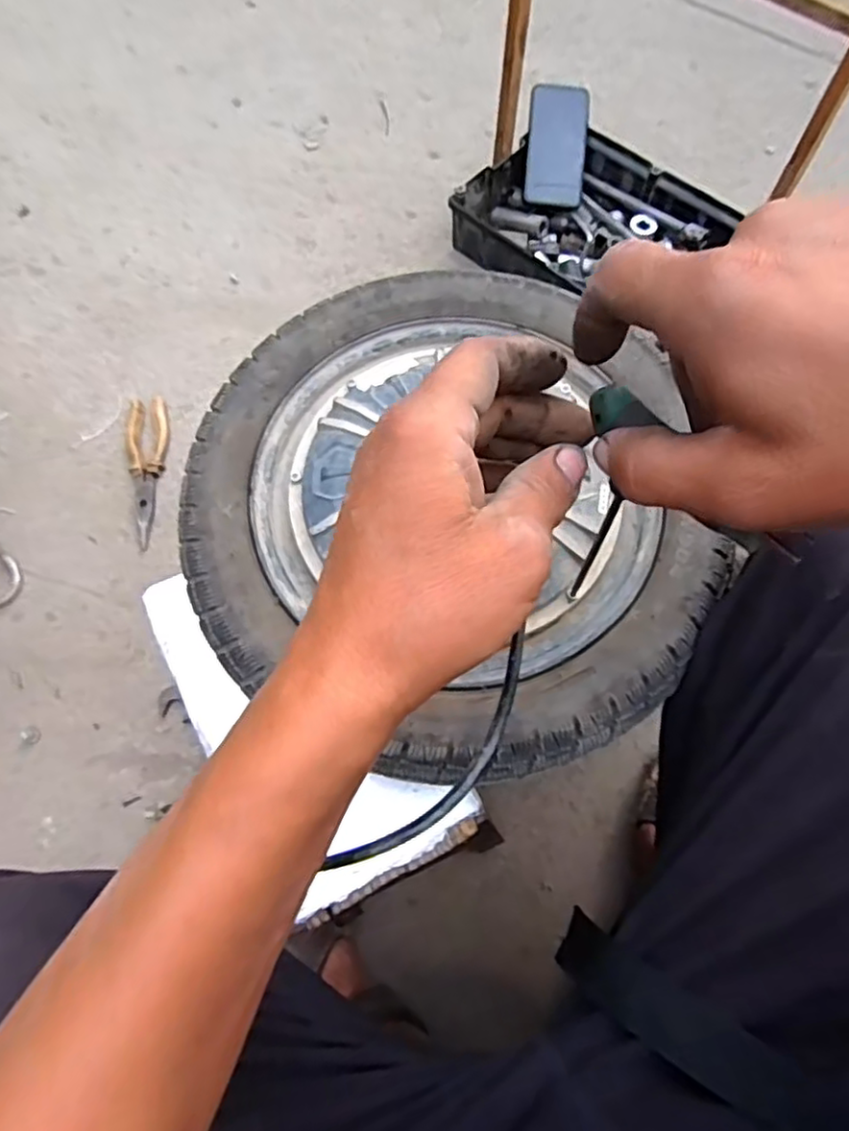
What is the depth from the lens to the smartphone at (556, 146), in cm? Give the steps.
Edge pixels: (561, 84), (551, 207)
Physical span parallel to the image plane ≈ 15.8 cm
Span in pixels = √((561 - 551)² + (207 - 84)²) = 123 px
Focal length ≈ 670 px
Depth = focal length × physical span / span in pixels = 670 × 15.8 / 123 = 86.1 cm
